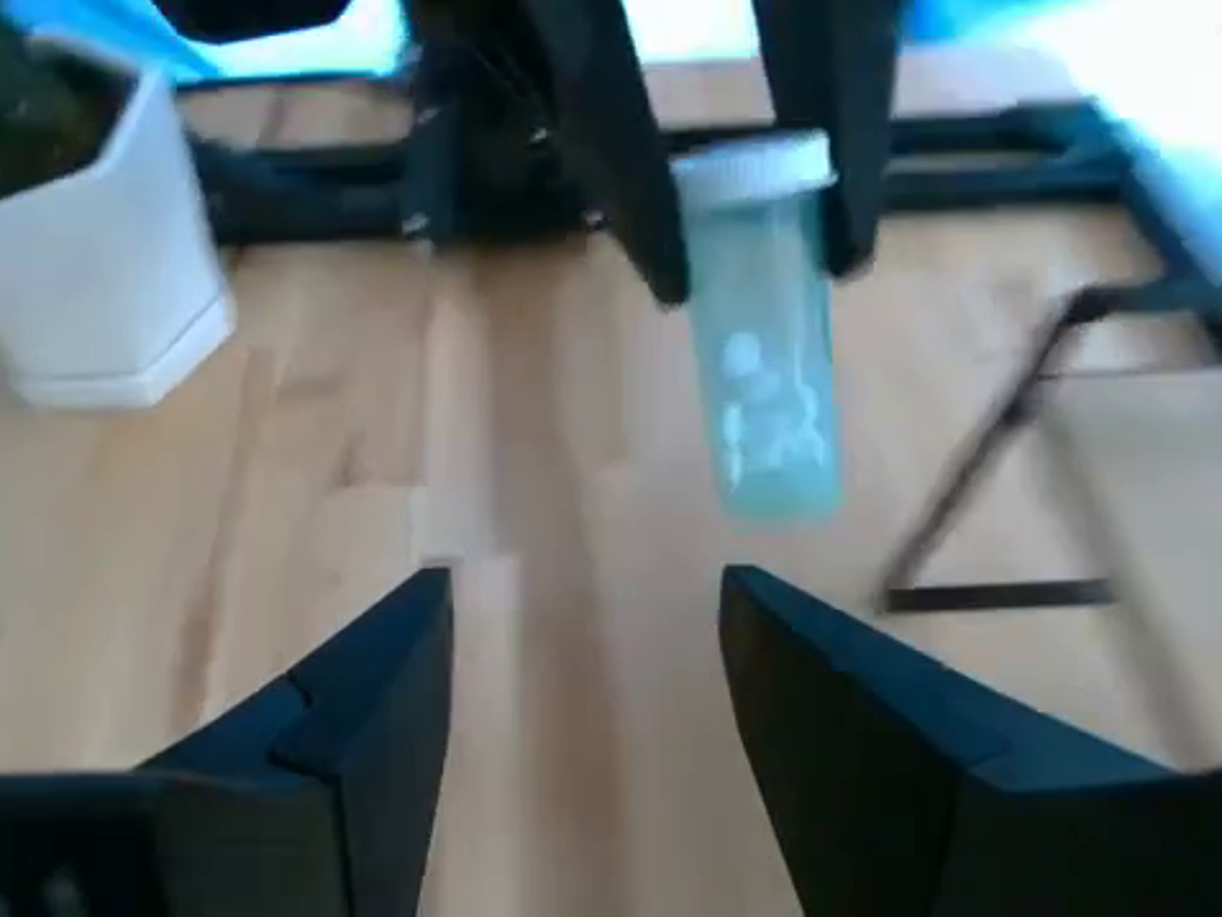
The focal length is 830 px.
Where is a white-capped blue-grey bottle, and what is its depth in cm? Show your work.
Pixel: (751, 183)
Endpoints: (751, 141), (787, 516)
Size in the image = √((787 - 751)² + (516 - 141)²) = 377 px
Real size ≈ 5.6 cm
Depth = focal length × real size / size in the image = 830 × 5.6 / 377 = 12.3 cm
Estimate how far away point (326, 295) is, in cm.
48.0
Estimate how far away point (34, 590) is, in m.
0.379
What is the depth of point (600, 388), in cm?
43.0
